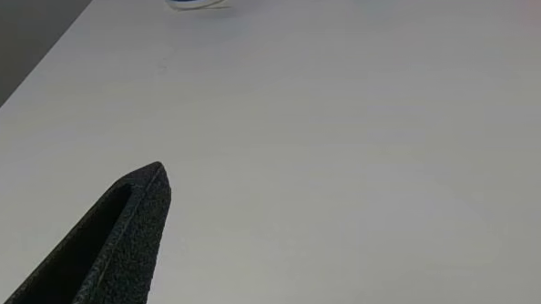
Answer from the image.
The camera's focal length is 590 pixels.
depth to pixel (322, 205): 0.308 metres.
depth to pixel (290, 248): 0.289 metres.
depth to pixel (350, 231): 0.289 metres.
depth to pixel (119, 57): 0.486 metres.
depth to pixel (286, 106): 0.389 metres.
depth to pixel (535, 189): 0.284 metres.
